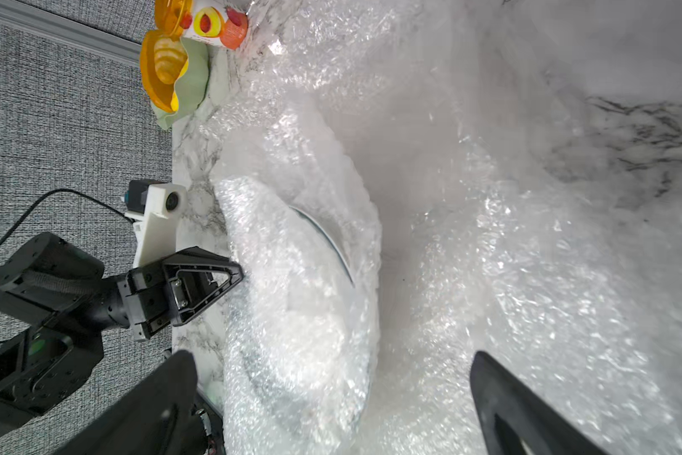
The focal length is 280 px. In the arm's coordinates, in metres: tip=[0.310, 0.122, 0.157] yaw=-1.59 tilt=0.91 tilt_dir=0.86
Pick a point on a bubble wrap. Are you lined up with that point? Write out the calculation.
Bubble wrap: at (537, 276)
Where the gripper would land, going straight down: (482, 299)
Error right in the picture ≈ 0.033 m
Error up in the picture ≈ 0.020 m
Picture right, in the arm's axes = (cos(yaw), sin(yaw)) = (cos(-1.59), sin(-1.59)) = (-0.019, -1.000)
Picture up, in the arm's axes = (-sin(yaw), cos(yaw)) = (1.000, -0.019)
Move = error right × picture right + error up × picture up = 0.033 × (-0.019, -1.000) + 0.020 × (1.000, -0.019) = (0.019, -0.033) m
New position = tip + move = (0.310, 0.122) + (0.019, -0.033) = (0.329, 0.089) m
Distance to move = √(0.019² + (-0.033)²) = 0.038 m
Lined up (within 0.02 m)? 0.038 ≥ 0.02, so no
